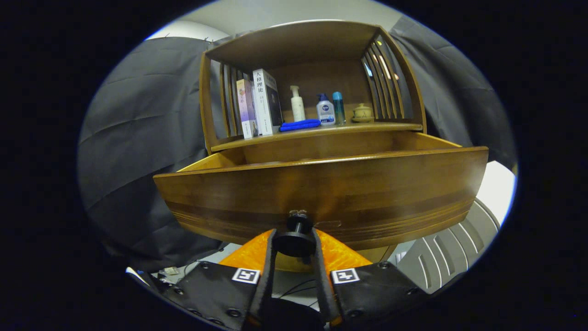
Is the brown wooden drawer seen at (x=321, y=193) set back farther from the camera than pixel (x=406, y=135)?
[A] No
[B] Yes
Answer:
[A] No
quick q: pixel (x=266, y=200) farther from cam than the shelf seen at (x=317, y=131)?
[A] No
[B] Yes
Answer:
[A] No
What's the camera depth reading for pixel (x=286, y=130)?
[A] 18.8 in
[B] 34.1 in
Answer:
[A] 18.8 in
